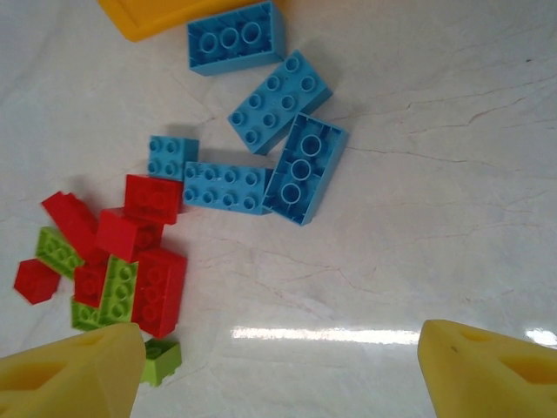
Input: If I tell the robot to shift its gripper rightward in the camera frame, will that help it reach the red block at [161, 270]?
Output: No
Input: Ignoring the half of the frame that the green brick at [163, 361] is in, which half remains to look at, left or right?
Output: Right
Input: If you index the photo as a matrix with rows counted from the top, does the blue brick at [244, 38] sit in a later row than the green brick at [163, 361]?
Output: No
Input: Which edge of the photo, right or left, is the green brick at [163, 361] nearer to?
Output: Left
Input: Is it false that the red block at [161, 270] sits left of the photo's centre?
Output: No
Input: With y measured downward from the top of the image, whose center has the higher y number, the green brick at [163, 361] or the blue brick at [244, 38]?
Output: The green brick
